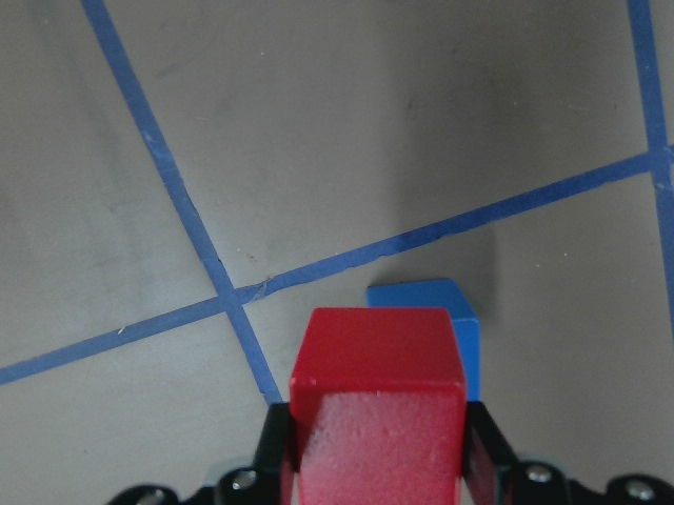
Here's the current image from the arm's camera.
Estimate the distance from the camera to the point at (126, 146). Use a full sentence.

The point at (126, 146) appears at a camera distance of 9.5 inches.

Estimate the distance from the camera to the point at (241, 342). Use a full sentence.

The point at (241, 342) appears at a camera distance of 10.9 inches.

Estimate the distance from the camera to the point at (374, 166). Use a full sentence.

The point at (374, 166) appears at a camera distance of 9.7 inches.

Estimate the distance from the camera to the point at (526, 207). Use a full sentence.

The point at (526, 207) appears at a camera distance of 10.0 inches.

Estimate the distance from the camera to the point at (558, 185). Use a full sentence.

The point at (558, 185) appears at a camera distance of 9.9 inches.

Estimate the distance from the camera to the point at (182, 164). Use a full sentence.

The point at (182, 164) appears at a camera distance of 9.6 inches.

